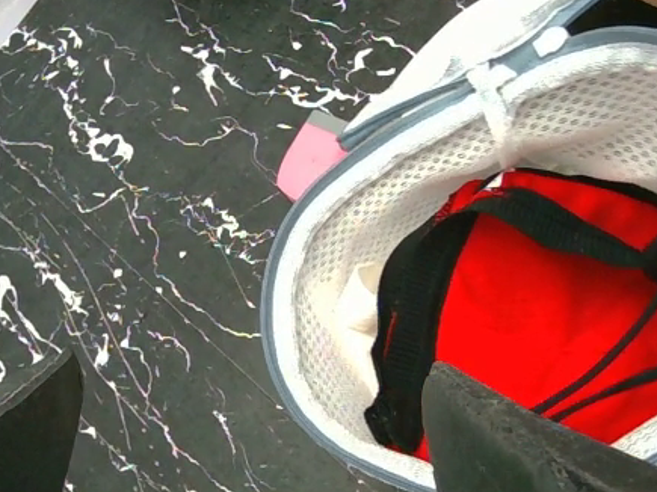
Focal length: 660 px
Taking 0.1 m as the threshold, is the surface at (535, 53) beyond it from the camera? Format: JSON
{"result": true}

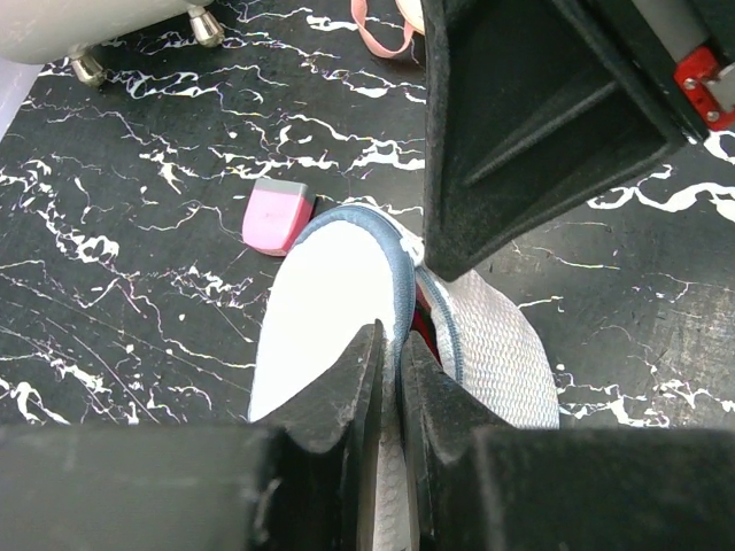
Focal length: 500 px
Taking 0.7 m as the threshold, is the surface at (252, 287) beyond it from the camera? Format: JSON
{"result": false}

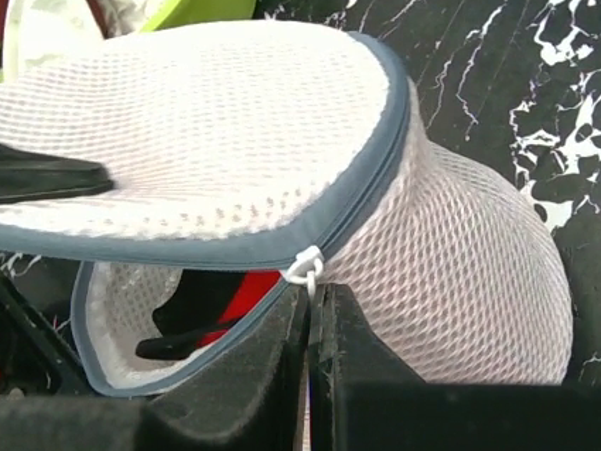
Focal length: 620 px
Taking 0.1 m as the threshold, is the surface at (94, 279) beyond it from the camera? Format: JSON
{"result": true}

